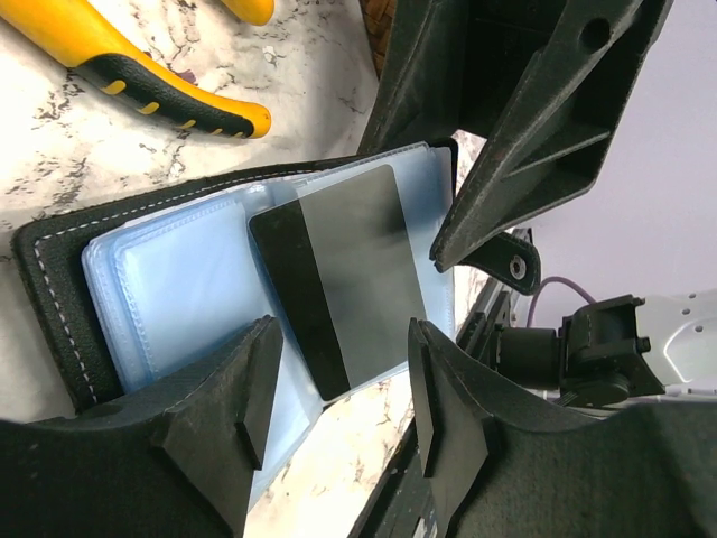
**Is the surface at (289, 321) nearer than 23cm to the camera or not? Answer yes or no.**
Yes.

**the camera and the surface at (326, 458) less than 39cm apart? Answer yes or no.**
Yes.

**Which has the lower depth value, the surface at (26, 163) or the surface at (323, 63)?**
The surface at (26, 163).

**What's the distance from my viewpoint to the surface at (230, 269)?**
About 13.4cm.

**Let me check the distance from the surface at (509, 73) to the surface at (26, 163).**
About 16.4cm.

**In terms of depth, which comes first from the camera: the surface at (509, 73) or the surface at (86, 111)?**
The surface at (86, 111).

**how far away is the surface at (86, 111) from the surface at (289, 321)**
About 8.8cm.

